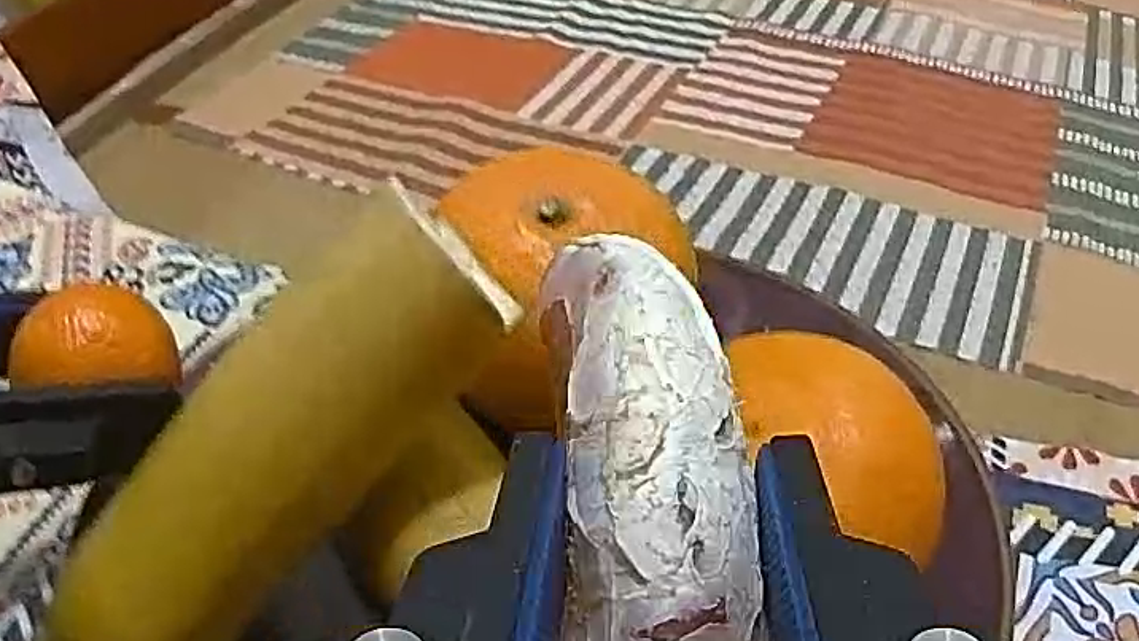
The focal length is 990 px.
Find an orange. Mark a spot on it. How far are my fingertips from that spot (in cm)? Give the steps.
Where the fingertips would meet: at (657, 502), depth ≈ 12.9 cm
Orange: at (799, 384), depth ≈ 17.0 cm
Ahead = object depth − fingertip depth = 17.0 − 12.9 = 4.1 cm
Right of the fingertips ≈ 2.5 cm
Down from the fingertips ≈ -1.0 cm
Total distance = √(ahead² + right² + down²) = √(4.1² + 2.5² + (-1.0)²) = 4.9 cm
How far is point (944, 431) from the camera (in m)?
0.204
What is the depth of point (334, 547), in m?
0.183
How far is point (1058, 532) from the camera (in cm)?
21.1
